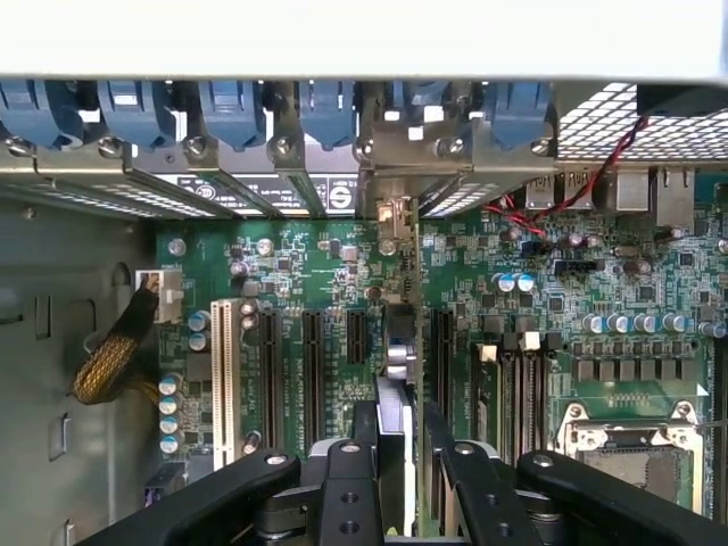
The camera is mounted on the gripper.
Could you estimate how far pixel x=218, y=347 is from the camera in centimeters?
It's roughly 20.3 cm from the lens.
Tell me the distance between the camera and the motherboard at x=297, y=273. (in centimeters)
Its depth is about 21.5 cm.
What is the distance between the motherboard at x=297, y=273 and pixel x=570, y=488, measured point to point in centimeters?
I'd say 15.2 cm.
